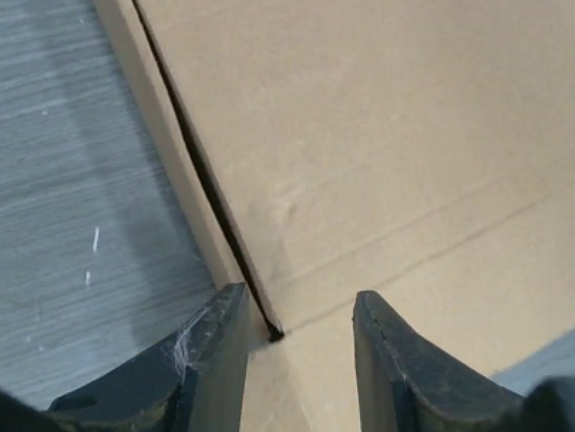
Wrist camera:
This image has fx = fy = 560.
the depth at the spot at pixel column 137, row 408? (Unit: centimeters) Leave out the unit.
7.0
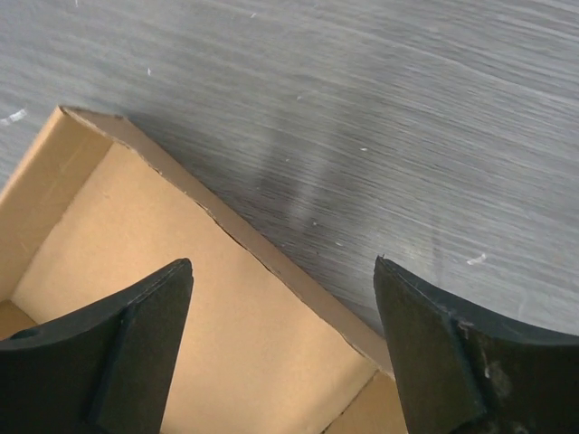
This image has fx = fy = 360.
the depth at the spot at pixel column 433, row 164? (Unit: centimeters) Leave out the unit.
22.3
